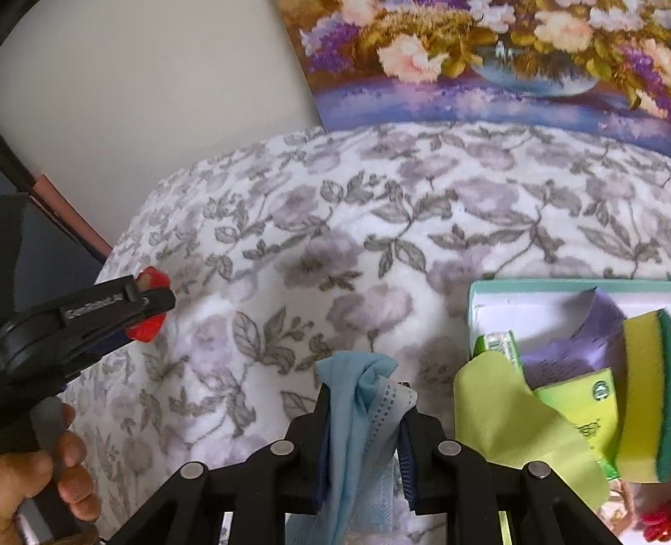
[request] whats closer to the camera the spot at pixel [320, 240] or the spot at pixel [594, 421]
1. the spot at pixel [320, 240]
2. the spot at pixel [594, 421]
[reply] 2.
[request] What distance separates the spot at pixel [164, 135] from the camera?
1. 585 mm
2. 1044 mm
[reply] 1.
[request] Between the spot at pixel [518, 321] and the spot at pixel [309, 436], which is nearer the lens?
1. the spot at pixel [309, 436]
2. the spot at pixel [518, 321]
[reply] 1.
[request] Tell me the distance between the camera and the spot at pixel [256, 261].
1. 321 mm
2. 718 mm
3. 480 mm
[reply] 1.
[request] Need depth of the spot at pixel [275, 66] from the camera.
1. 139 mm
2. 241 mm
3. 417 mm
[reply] 3.
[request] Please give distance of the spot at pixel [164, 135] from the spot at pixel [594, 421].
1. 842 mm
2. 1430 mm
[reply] 1.
